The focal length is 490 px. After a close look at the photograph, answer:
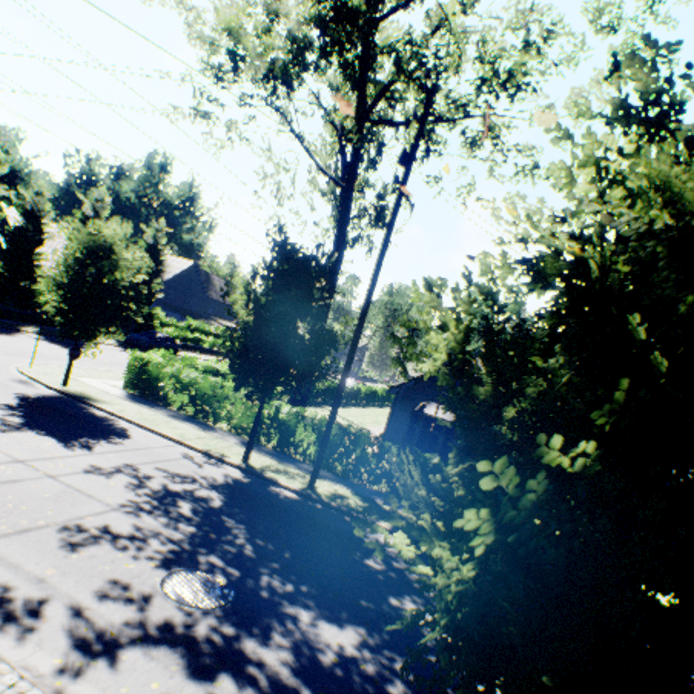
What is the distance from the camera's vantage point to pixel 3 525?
7.52 metres

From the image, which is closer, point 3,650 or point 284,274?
point 3,650

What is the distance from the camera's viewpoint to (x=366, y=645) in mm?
7196

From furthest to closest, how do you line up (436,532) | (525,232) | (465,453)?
1. (465,453)
2. (525,232)
3. (436,532)

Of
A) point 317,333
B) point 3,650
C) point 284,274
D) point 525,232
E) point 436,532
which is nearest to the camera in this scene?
point 436,532

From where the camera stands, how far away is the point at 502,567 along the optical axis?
2908mm

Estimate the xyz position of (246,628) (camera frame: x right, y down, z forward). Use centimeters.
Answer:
(-144, 406, 672)

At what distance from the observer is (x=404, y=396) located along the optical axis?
25666 millimetres

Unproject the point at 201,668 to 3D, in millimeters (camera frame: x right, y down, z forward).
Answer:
(-1763, 3933, 5663)

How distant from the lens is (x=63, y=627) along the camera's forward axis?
223 inches

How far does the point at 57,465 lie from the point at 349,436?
8956mm

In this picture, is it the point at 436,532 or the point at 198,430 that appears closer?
the point at 436,532

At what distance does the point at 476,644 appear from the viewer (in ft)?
9.53

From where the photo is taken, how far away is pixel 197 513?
33.7ft

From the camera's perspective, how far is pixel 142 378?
817 inches

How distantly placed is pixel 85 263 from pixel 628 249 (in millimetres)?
18509

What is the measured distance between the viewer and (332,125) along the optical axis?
2384 centimetres

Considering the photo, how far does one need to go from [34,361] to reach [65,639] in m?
19.1

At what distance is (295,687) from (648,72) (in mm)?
6805

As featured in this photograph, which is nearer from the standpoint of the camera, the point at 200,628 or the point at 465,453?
the point at 465,453

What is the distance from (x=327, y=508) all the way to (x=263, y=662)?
723cm

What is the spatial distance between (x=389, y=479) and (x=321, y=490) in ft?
9.06

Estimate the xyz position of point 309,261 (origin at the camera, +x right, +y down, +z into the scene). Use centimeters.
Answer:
(-114, -252, 1520)
